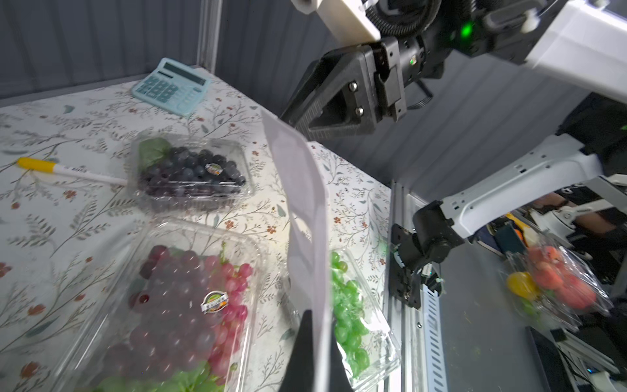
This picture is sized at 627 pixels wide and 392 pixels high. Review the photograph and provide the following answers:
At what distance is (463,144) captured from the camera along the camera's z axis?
631 millimetres

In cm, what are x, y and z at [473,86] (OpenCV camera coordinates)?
(40.5, -25.8, 55.7)

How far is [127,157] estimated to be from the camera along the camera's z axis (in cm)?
38.4

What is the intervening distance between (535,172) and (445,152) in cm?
33.8

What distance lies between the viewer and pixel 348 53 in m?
0.190

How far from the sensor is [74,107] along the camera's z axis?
40.1cm

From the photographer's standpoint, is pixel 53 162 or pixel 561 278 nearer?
pixel 53 162

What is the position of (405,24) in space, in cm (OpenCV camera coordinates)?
(8.1, -14.1, 19.4)

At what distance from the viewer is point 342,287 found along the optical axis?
0.339 metres

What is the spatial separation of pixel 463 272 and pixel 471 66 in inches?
19.38

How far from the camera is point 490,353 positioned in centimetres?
44.9

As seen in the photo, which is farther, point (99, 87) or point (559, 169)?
point (99, 87)

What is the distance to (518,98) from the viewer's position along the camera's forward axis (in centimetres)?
53.8

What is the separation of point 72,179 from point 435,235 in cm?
59.8

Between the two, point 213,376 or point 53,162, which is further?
point 53,162

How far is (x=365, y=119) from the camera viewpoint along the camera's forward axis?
207mm

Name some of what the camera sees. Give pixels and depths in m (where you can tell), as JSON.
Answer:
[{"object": "round sticker", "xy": [214, 301], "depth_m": 0.221}, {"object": "blueberry box", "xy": [193, 172], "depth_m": 0.351}, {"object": "white sticker sheet", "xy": [302, 203]}]

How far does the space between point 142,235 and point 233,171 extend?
154mm
